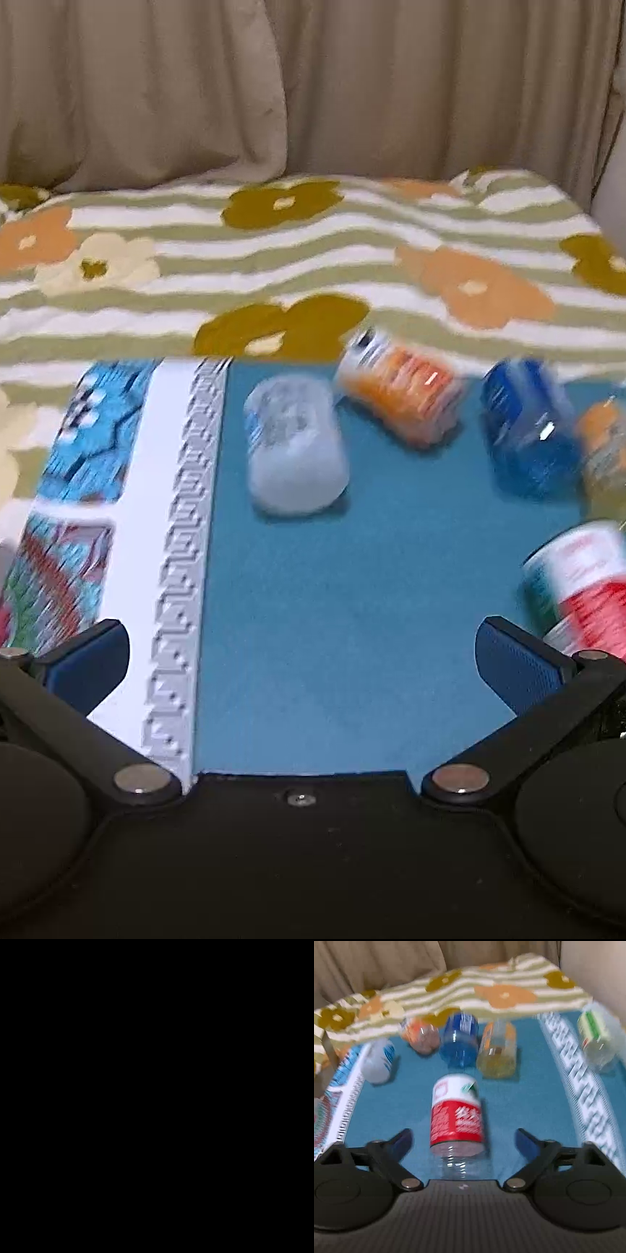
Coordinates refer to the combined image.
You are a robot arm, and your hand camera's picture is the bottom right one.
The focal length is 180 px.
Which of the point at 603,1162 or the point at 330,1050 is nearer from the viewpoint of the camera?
the point at 603,1162

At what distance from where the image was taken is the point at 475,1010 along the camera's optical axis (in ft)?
2.165

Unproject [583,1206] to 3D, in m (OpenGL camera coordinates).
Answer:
(0.037, -0.035, -0.040)

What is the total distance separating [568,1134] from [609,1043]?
0.163 m

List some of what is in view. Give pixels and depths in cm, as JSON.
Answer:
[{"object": "red-and-white cup", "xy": [456, 1113], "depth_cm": 18.9}, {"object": "teal table", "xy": [532, 1109], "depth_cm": 24.1}]

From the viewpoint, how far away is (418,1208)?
0.148 ft

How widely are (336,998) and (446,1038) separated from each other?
174.2 cm

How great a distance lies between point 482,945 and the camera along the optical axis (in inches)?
35.79

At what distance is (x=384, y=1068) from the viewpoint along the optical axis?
0.996 feet

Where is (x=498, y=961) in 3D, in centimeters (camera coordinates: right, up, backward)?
(22.0, 97.8, -100.8)

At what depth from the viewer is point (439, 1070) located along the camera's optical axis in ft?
1.018

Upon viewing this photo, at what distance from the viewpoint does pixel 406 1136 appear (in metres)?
0.113

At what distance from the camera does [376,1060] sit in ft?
0.952

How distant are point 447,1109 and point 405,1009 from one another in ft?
3.003

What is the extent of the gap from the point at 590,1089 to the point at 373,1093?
384mm

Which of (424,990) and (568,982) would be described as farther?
(424,990)

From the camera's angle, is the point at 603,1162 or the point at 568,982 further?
the point at 568,982

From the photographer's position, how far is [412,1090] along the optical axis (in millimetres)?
290
